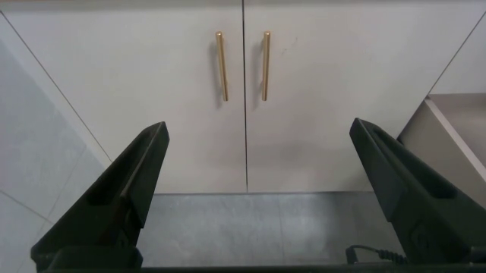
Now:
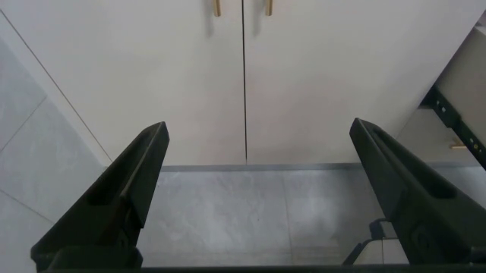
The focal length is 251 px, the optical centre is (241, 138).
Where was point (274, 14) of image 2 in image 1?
[270, 96]
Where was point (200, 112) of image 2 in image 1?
[209, 157]
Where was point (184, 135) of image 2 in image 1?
[196, 172]
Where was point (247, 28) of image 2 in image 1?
[249, 104]
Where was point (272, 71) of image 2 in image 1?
[269, 130]
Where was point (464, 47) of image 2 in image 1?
[422, 113]
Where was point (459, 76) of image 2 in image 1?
[419, 134]
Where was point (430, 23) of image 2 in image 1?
[392, 100]
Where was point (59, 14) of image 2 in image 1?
[106, 96]
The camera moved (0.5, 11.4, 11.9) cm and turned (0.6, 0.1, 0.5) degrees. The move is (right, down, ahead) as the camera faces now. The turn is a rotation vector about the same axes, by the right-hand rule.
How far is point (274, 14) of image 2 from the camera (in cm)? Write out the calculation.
Match in image 1: (270, 96)
Lens distortion: small
With the camera's turn undone = (270, 96) rotated by (-0.6, -0.1, -0.5) degrees = (269, 98)
Parallax in y = 98 − 14 = 84 px
Pixels from centre = 98 − 138 = -40 px
Depth = (focal length × move down − pixels from centre × move ahead) ÷ parallax = (251 × 11.4 − (-40) × 11.9) ÷ 84 = (2861.4 − (-476)) ÷ 84 = 3337.4 ÷ 84 = 39.7 cm
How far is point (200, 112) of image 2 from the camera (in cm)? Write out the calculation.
Match in image 1: (209, 157)
Lens distortion: small
With the camera's turn undone = (209, 157) rotated by (-0.6, -0.1, -0.5) degrees = (209, 160)
Parallax in y = 160 − 112 = 48 px
Pixels from centre = 160 − 138 = 22 px
Depth = (focal length × move down − pixels from centre × move ahead) ÷ parallax = (251 × 11.4 − 22 × 11.9) ÷ 48 = (2861.4 − 261.8) ÷ 48 = 2599.6 ÷ 48 = 54.2 cm
